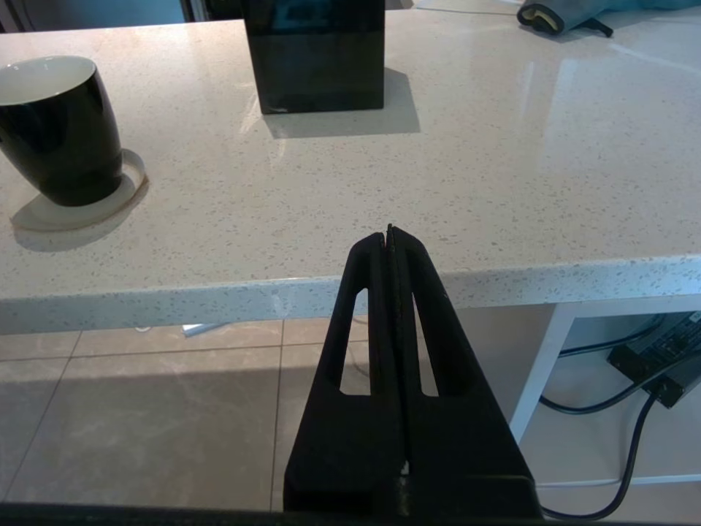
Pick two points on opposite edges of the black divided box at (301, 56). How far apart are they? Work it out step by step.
Physical span: about 11.9 cm
Endpoints: (251, 56), (383, 56)
Span in pixels = 383 - 251 = 132 px
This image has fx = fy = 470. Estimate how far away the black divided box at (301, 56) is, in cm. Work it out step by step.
Depth = focal length * physical span / span in pixels = 470 * 11.9 / 132 = 42.4 cm
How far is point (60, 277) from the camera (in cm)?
30.3
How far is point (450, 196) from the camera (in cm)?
34.5
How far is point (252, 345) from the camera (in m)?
1.271
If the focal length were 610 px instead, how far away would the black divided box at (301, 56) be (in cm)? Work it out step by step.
Depth = focal length * physical span / span in pixels = 610 * 11.9 / 132 = 55.0 cm
